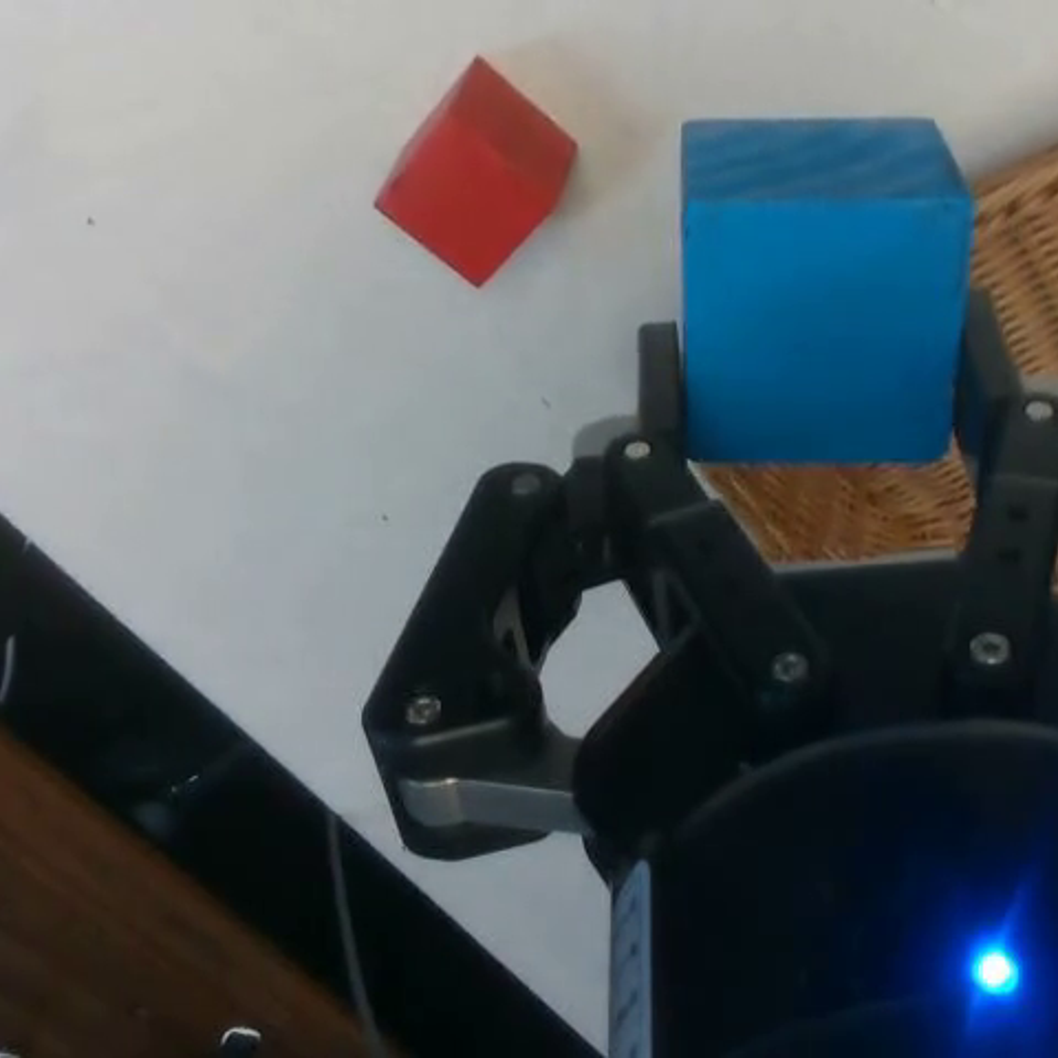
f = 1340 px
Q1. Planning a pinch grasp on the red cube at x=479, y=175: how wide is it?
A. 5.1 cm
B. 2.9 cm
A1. A

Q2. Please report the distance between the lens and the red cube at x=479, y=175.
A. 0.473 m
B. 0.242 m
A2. A

